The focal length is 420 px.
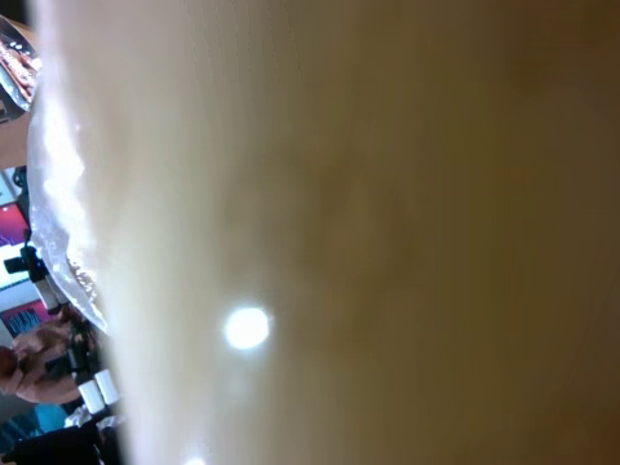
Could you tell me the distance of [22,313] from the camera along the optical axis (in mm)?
2274

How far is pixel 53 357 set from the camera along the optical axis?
1.61m

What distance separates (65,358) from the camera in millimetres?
1604

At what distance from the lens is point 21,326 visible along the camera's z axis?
90.29 inches

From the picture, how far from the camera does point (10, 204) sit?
2148mm

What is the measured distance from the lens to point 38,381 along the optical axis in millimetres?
1617

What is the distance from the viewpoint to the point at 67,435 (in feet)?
1.35

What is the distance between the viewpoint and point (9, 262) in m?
1.87
